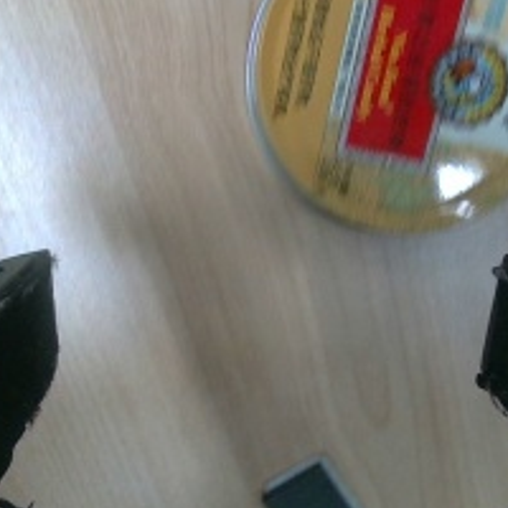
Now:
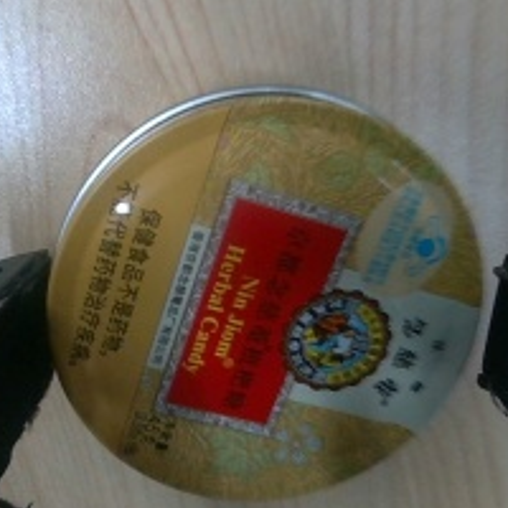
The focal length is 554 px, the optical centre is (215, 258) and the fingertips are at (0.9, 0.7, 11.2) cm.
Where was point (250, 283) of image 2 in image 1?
[400, 39]
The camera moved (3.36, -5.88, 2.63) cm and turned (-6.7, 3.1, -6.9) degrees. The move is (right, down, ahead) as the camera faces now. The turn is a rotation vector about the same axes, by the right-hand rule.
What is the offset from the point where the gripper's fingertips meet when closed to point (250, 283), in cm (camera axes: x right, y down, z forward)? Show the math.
In image 1: (400, 39)
Lens distortion: small
With the camera's turn undone = (400, 39) rotated by (6.7, -3.1, 6.9) degrees = (406, -11)
Parallax in y = -11 - 283 = -294 px
Pixels from centre = -11 - 258 = -269 px
Depth = (focal length * move down - pixels from centre * move ahead) / parallax = (554 * (-5.88) - (-269) * 2.63) / (-294) = (-3257.52 - (-707.47)) / (-294) = -2550.05 / (-294) = 8.7 cm
Right of the camera = (x - centre x) * depth / focal length = (250 - 215) * 8.7 / 554 = 0.5 cm
Down from the camera = (y - centre y) * depth / focal length = (283 - 258) * 8.7 / 554 = 0.4 cm
Offset = (right, down, depth) - fingertips = (0.5, 0.4, 8.7) - (0.9, 0.7, 11.2) = (-0.4, -0.3, -2.5) cm
Between the fingers? maybe
